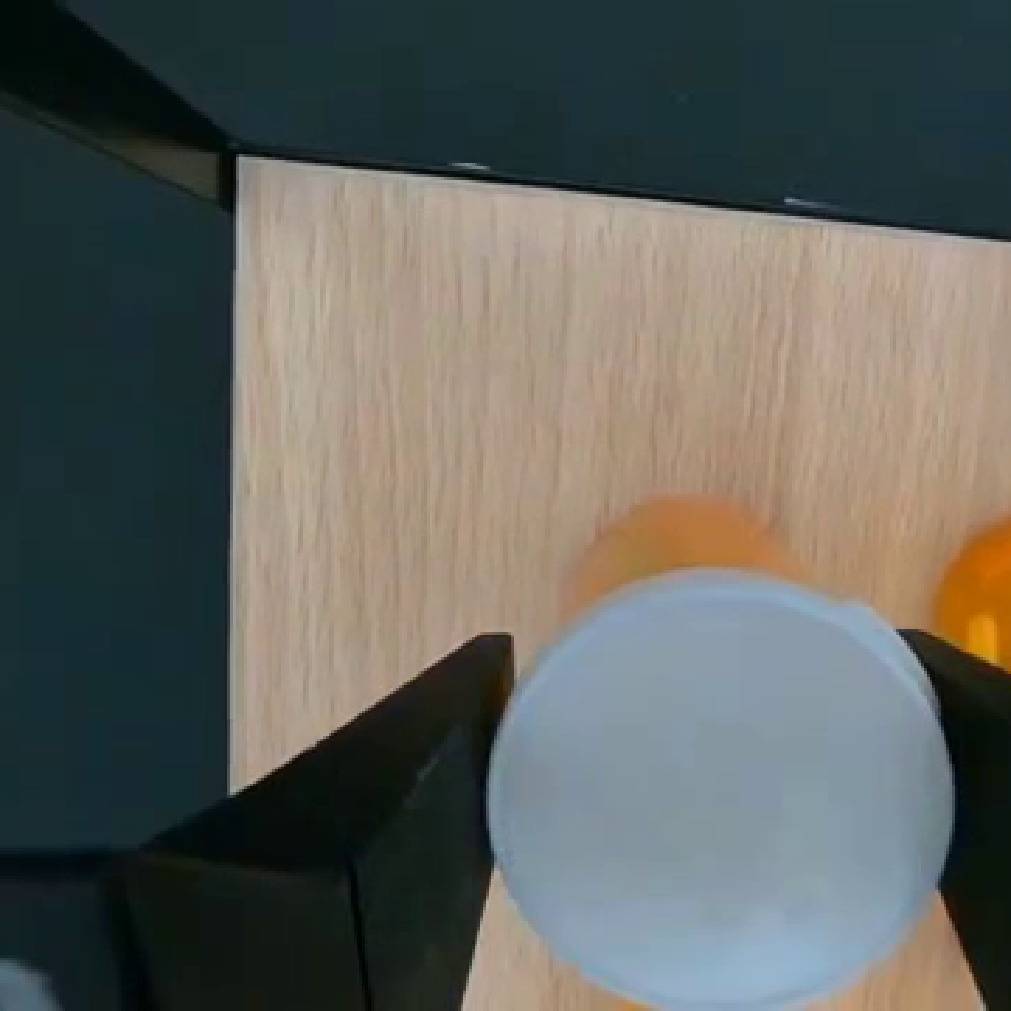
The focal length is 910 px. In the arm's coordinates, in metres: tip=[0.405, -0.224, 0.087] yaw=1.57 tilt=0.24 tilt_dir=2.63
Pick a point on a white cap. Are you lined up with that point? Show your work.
White cap: pixel (720, 790)
Spot straight below the gripper: (696, 663)
Gap right in the image: about -0.004 m
Gap up in the image: about -0.003 m
Image right, in the arm's axes = (cos(yaw), sin(yaw)) = (cos(1.57), sin(1.57)) = (0.001, 1.000)
Image up, in the arm's axes = (-sin(yaw), cos(yaw)) = (-1.000, 0.001)
Move = gap right * image right + gap up * image up = -0.004 * (0.001, 1.000) + (-0.003) * (-1.000, 0.001) = (0.003, -0.004) m
Goal = tip + move = (0.405, -0.224) + (0.003, -0.004) = (0.408, -0.228) m
Length of the move = sqrt(0.003^2 + (-0.004)^2) = 0.005 m
Lined up (within 0.02 m)? 0.005 < 0.02, so yes
